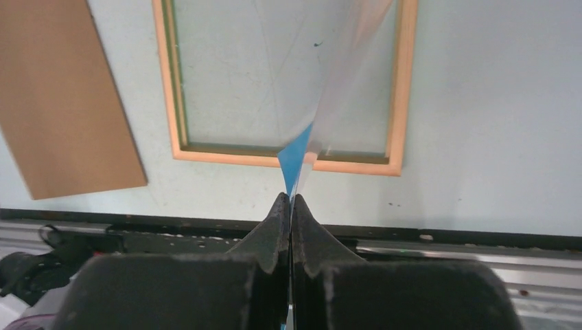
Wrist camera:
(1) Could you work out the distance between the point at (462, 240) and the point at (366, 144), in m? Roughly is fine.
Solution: ~0.18 metres
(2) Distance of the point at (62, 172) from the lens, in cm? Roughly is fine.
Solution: I'd estimate 56 centimetres.
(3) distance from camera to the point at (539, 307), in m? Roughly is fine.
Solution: Its depth is about 0.39 metres.
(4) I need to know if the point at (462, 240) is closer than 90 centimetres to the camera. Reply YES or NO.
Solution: YES
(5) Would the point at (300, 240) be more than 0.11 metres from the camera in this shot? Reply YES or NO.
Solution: NO
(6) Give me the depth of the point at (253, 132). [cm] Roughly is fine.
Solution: The depth is 43 centimetres.
